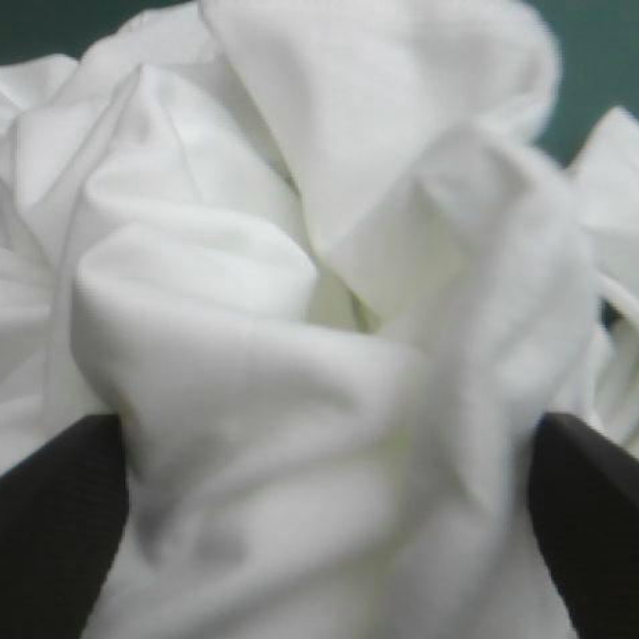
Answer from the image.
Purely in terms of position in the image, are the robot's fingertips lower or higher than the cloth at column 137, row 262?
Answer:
lower
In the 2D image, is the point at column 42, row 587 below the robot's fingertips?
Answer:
yes
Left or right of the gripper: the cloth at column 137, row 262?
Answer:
left
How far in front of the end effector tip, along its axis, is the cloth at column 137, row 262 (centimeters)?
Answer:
0.8 centimeters
